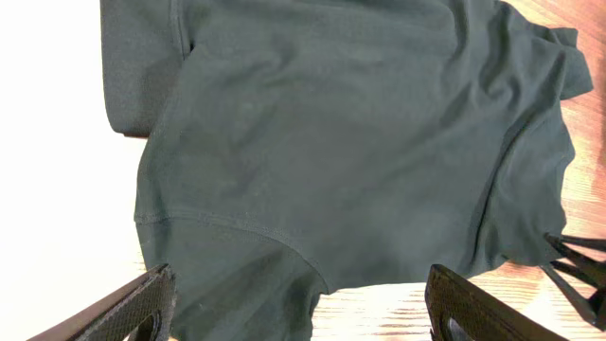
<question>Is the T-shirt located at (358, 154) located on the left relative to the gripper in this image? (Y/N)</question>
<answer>N.</answer>
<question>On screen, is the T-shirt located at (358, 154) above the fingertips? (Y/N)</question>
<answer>Y.</answer>
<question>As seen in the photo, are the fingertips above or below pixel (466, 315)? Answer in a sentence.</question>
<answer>In the photo, the fingertips are above pixel (466, 315).</answer>
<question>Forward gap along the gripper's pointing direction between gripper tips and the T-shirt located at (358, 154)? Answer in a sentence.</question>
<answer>The axial distance from the jaws to the T-shirt located at (358, 154) is 9.1 in.</answer>
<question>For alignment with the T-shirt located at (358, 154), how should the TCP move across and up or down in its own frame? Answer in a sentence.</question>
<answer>Aligning the claw with the T-shirt located at (358, 154) in the tool frame takes 2.3 in to the right and 2.2 in down.</answer>
